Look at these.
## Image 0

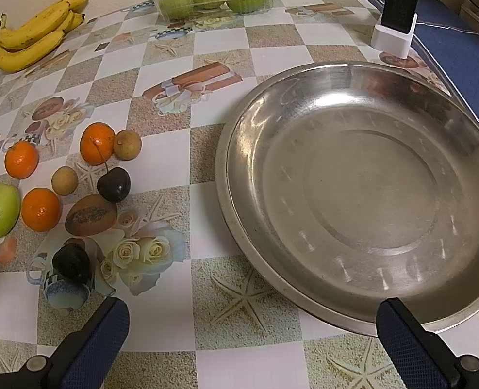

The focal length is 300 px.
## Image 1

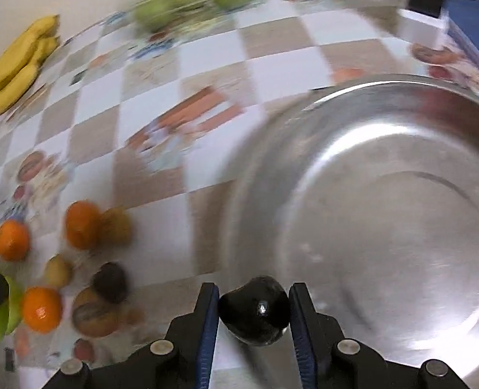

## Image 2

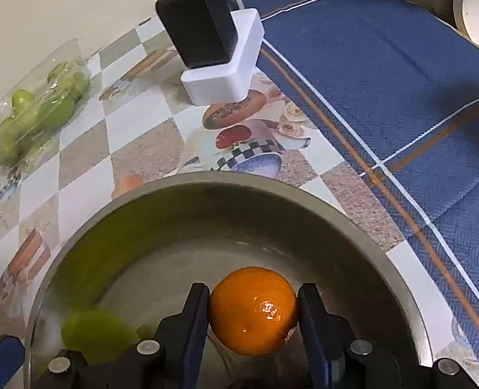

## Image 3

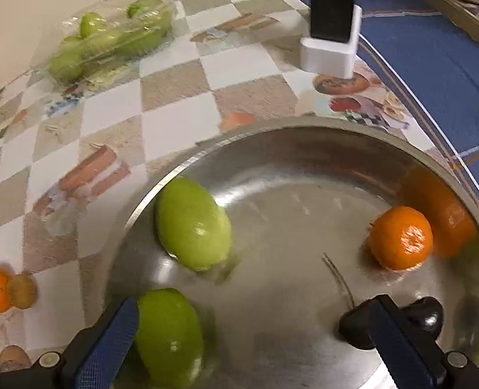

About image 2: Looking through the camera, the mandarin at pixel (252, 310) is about 10.2 centimeters away.
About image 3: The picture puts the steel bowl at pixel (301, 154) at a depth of 19.0 centimeters.
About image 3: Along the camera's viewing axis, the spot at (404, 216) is 14.3 centimeters out.
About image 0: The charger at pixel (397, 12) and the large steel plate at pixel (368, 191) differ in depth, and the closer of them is the large steel plate.
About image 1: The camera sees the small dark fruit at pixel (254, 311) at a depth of 10.5 centimeters.
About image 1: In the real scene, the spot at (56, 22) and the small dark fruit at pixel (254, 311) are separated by 55.0 centimeters, point to point.
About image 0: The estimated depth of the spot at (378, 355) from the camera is 14.9 centimeters.
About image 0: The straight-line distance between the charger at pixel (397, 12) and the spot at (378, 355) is 35.1 centimeters.
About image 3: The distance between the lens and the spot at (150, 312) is 13.8 centimeters.
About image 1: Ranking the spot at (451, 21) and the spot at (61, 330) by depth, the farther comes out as the spot at (451, 21).
